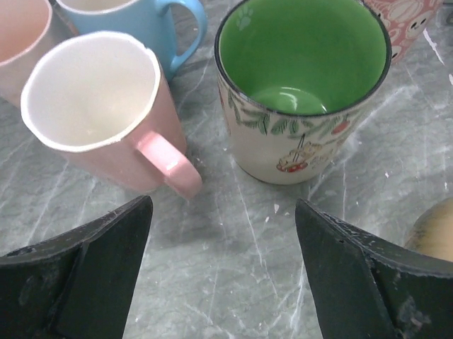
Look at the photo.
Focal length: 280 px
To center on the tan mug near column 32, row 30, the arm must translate left.
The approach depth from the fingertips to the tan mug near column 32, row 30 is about 18 cm.
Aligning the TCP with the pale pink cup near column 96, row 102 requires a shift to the left.
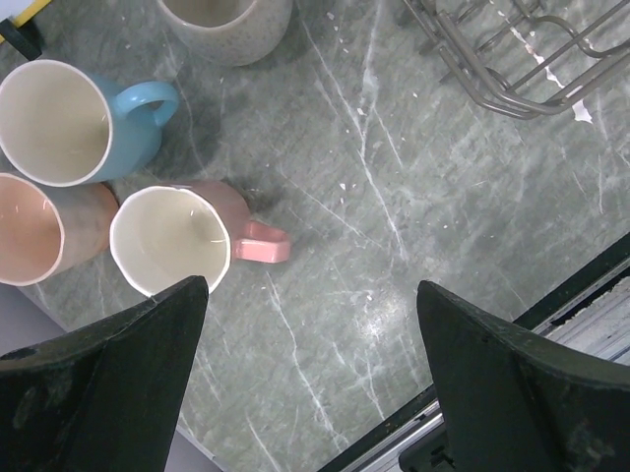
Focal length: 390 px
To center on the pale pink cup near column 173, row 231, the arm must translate left.
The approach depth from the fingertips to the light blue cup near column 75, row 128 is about 20 cm.
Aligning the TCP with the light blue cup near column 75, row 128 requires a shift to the left.
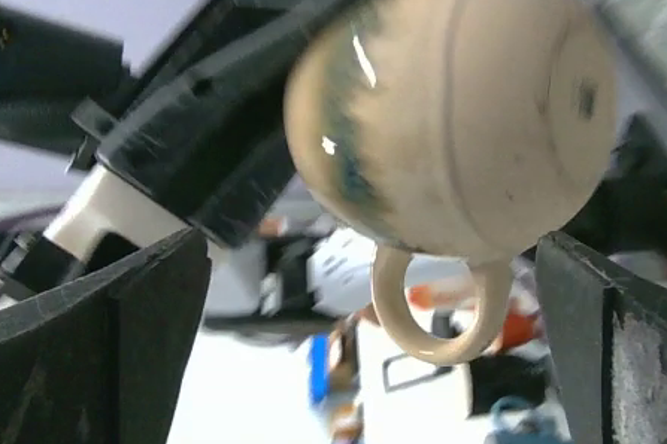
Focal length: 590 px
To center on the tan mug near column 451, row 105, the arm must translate right.
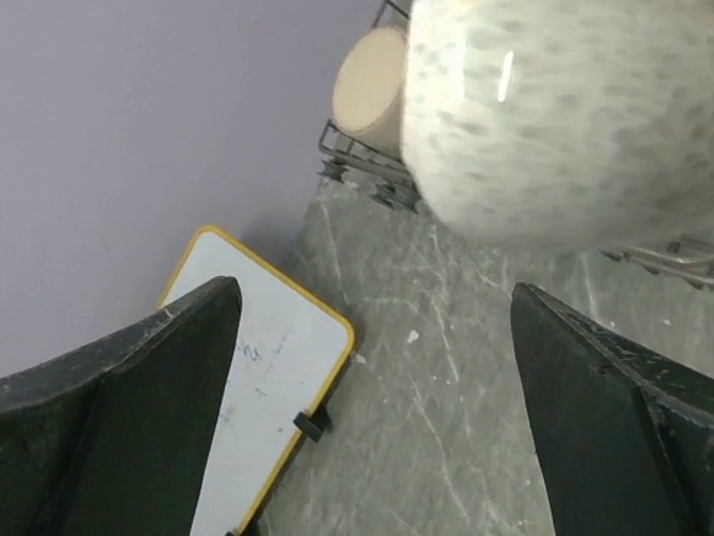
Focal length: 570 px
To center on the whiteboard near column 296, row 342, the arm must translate left.
